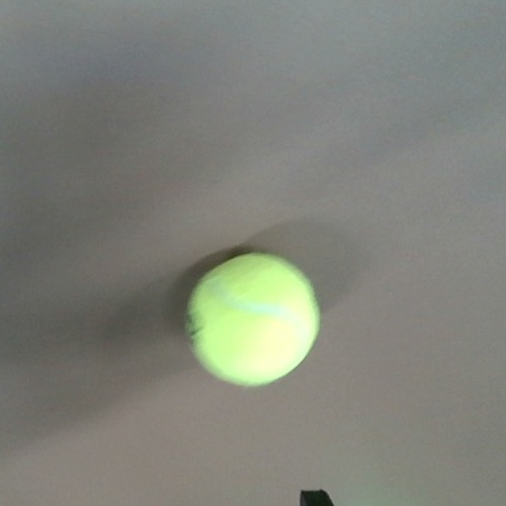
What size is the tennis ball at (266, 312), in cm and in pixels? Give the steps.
Physical size ≈ 7.0 cm
Endpoints: (193, 349), (313, 289)
Size in the image = √((313 - 193)² + (349 - 289)²) = 134 px
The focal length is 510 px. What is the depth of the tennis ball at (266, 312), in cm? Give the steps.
Distance = focal length × physical size / size in the image = 510 × 7.0 / 134 = 26.6 cm
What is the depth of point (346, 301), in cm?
31.4
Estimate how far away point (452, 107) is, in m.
0.250
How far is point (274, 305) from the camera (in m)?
0.252
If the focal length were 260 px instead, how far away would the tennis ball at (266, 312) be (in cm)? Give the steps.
Distance = focal length × physical size / size in the image = 260 × 7.0 / 134 = 13.6 cm
